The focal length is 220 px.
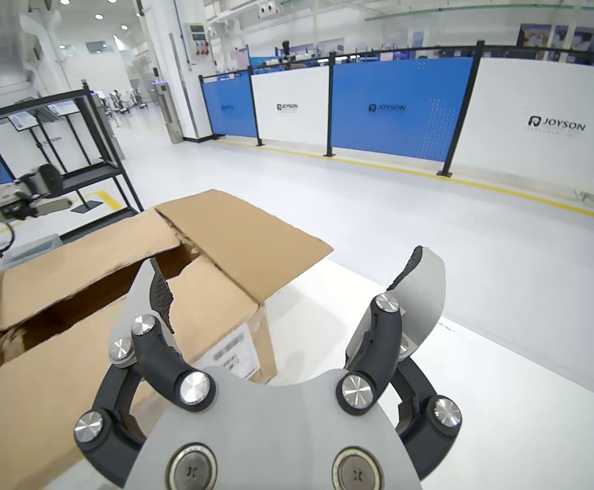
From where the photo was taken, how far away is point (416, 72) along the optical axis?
2.03 m

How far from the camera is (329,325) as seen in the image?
1.192 ft

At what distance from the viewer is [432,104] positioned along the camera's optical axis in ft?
6.83

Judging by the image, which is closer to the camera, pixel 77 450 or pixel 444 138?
pixel 77 450

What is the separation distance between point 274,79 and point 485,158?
272.0 centimetres

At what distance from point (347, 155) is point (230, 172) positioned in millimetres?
1580

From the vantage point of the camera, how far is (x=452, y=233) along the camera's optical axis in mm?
1505

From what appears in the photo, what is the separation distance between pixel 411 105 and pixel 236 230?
2.72 meters

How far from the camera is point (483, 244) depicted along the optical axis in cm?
138.8

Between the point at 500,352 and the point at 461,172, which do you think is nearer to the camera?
the point at 500,352

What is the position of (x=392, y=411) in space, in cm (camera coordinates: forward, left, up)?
(25.3, -13.0, -20.4)

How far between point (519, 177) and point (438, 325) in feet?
8.65

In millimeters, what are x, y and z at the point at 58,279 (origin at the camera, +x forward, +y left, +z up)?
(279, 290, -51)

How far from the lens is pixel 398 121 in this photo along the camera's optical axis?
7.758 feet

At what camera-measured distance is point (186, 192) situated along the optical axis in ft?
7.93

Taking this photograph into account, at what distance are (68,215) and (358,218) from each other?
2.90 metres

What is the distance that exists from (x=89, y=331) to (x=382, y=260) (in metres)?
1.40

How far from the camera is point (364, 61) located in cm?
228.2

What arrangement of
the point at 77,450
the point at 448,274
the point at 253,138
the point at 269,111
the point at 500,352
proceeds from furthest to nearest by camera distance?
the point at 253,138 > the point at 269,111 > the point at 448,274 > the point at 500,352 > the point at 77,450

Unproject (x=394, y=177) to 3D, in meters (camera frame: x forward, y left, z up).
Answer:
(2.309, -1.169, 0.650)

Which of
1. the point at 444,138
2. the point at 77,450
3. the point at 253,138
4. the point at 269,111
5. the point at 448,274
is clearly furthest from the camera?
the point at 253,138

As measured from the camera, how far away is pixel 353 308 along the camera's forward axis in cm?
38.5

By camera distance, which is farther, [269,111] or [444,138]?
[269,111]
